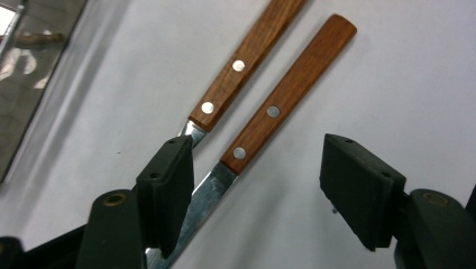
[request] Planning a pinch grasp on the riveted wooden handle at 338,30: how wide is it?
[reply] around 0.013 metres
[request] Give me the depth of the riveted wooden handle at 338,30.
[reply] around 0.122 metres
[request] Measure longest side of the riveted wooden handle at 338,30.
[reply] around 0.095 metres
